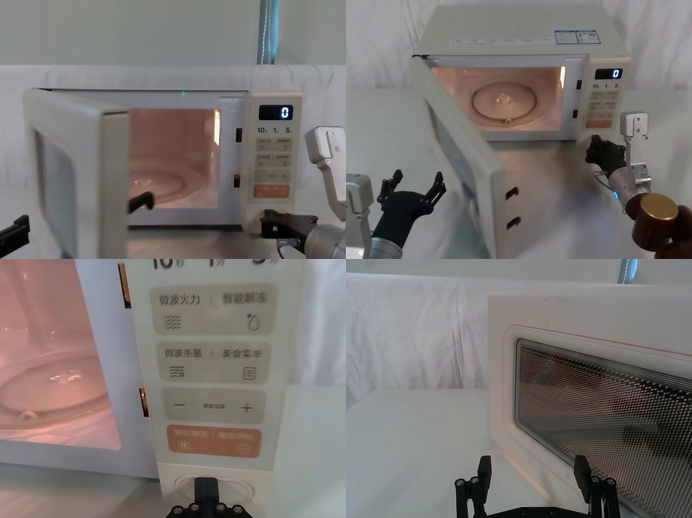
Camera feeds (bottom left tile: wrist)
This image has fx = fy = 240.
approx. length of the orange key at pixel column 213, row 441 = 6 centimetres.
